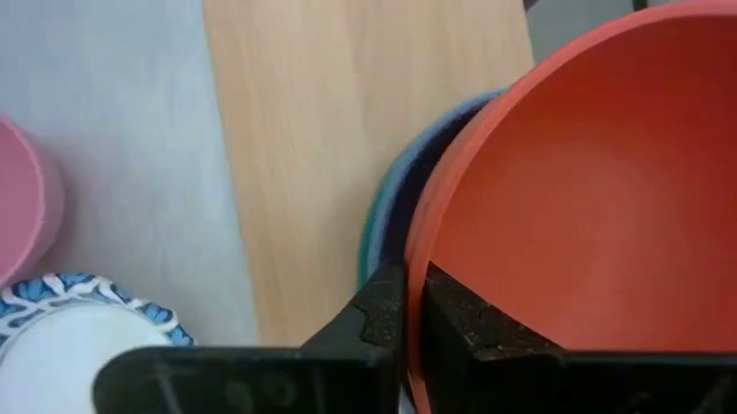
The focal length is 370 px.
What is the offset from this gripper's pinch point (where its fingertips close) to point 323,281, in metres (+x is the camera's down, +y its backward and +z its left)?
(0.024, -0.105, 0.037)

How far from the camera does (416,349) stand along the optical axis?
3.44 inches

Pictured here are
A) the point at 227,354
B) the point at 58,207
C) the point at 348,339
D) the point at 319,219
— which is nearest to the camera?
the point at 227,354

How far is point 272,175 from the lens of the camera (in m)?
0.211

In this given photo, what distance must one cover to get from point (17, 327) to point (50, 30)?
0.247m

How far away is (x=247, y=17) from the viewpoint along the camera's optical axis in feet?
0.695

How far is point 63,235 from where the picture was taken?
0.311m

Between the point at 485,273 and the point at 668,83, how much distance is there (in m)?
0.083

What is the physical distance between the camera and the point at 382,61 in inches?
9.09

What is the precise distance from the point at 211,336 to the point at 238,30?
0.260 m

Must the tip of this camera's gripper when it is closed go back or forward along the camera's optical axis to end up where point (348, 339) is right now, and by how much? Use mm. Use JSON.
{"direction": "back", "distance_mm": 48}

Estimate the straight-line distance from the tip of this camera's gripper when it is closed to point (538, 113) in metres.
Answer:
0.065

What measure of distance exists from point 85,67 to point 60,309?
20.8cm

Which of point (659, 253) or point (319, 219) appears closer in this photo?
point (659, 253)

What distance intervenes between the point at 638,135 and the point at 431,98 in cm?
12.9

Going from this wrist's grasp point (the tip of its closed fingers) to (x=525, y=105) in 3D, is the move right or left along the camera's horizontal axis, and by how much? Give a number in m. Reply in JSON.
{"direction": "right", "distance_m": 0.037}

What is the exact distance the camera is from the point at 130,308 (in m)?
0.311

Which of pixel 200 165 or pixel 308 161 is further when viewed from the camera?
pixel 200 165

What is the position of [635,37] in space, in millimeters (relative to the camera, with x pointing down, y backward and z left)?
(-45, -98, -71)

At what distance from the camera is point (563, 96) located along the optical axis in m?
0.115

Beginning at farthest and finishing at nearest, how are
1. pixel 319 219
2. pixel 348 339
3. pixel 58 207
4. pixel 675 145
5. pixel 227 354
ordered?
pixel 58 207
pixel 319 219
pixel 675 145
pixel 348 339
pixel 227 354

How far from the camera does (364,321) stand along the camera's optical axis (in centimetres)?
6.7

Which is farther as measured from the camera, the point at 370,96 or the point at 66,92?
the point at 66,92

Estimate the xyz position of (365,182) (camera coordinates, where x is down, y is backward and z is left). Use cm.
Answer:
(-1.5, -22.4, 0.2)

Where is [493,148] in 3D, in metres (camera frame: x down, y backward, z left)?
(-0.019, -0.118, -0.040)

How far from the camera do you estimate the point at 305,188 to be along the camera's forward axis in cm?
21.5

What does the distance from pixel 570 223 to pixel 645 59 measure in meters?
0.058
